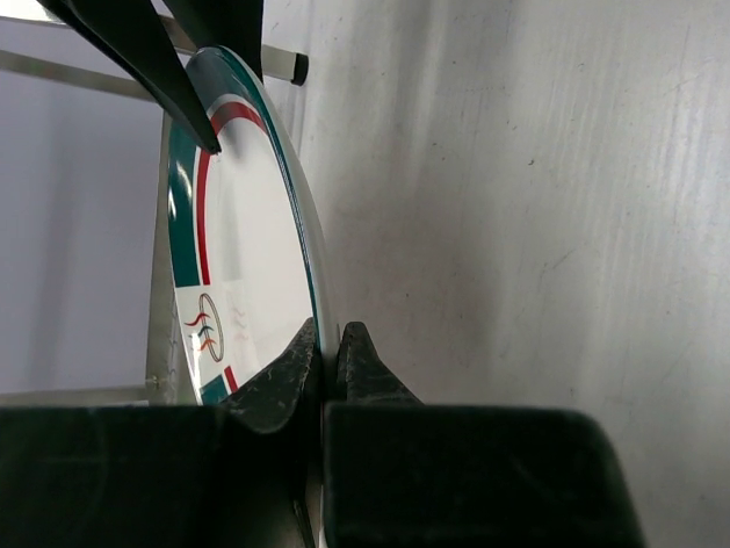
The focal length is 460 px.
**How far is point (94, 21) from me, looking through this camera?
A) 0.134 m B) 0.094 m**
A

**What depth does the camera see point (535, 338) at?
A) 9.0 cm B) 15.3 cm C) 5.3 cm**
B

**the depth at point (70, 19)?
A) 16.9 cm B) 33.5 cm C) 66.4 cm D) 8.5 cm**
A

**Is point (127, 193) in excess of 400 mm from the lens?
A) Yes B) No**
A

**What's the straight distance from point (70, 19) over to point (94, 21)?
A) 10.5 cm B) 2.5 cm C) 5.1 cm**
C

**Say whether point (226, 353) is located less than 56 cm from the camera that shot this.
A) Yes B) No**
A

